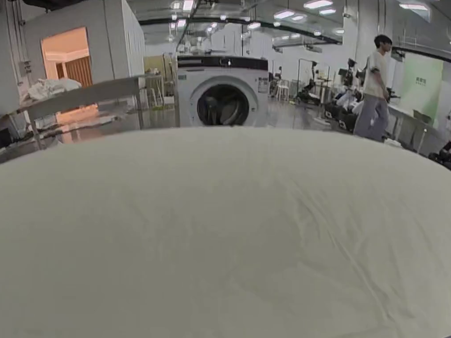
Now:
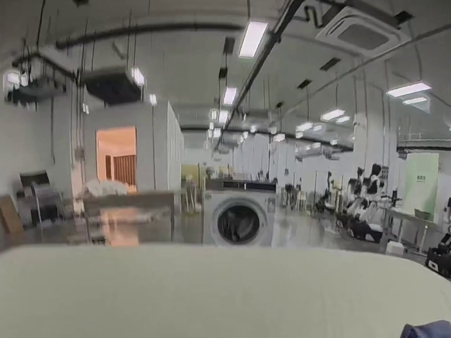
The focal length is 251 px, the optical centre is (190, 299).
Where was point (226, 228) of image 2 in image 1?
[206, 116]
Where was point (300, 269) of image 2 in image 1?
[339, 160]
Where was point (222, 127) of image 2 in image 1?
[187, 17]
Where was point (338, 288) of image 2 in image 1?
[402, 197]
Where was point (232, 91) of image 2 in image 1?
out of view
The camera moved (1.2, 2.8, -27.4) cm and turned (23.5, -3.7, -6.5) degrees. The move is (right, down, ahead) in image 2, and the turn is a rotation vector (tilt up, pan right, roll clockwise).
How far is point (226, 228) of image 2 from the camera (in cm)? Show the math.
Same point in image 1: (206, 116)
Lens distortion: too large to triangulate
Depth by eye ≈ 203.4 cm
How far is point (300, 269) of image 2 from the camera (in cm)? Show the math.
Same point in image 1: (339, 160)
Lens distortion: too large to triangulate
Depth by eye ≈ 73.3 cm
